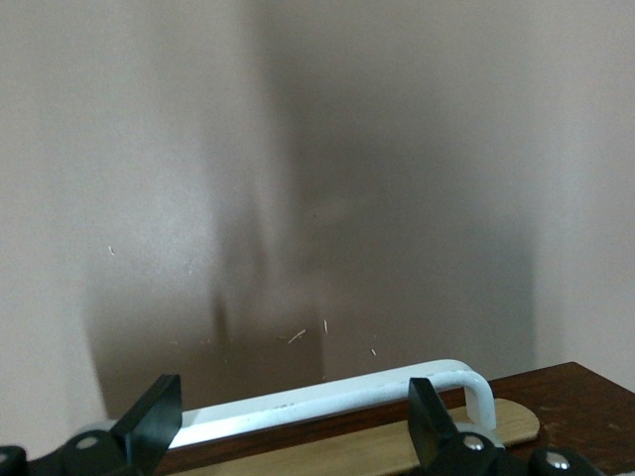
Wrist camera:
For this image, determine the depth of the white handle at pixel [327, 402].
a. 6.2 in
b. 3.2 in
a
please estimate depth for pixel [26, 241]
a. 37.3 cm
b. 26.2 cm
b
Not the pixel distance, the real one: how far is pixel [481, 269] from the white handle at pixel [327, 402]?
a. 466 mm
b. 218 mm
b
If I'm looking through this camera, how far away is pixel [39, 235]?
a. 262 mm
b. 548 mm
a
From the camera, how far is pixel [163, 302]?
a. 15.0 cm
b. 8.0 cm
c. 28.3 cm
c
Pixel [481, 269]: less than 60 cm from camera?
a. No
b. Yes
b
